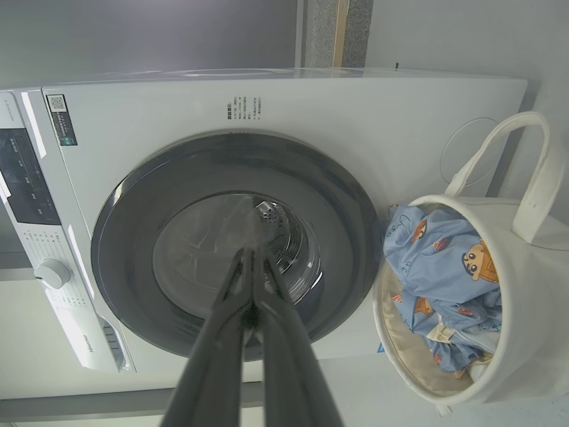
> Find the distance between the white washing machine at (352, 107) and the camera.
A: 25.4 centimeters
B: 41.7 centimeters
B
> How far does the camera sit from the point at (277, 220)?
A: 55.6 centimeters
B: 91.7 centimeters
A
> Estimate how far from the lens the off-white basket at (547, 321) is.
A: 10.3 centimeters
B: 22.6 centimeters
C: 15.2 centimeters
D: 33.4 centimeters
D
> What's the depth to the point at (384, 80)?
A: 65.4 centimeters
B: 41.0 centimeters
B
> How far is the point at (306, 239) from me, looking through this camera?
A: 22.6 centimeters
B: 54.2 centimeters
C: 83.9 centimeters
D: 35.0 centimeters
B
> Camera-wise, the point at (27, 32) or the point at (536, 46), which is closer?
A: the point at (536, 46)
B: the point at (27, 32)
A
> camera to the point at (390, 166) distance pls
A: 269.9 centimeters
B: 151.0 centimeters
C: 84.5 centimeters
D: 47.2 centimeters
D
